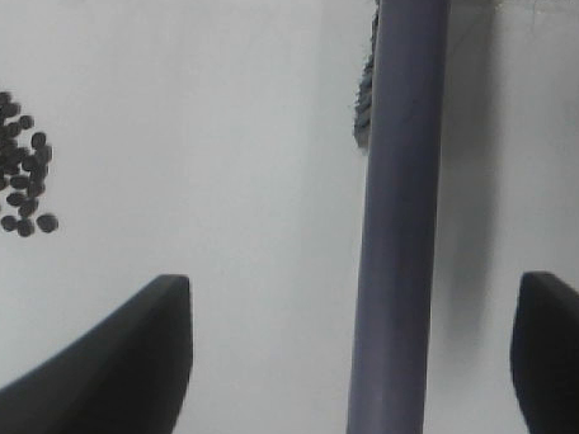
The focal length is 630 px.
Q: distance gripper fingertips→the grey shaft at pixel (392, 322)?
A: Approximately 0.098 m
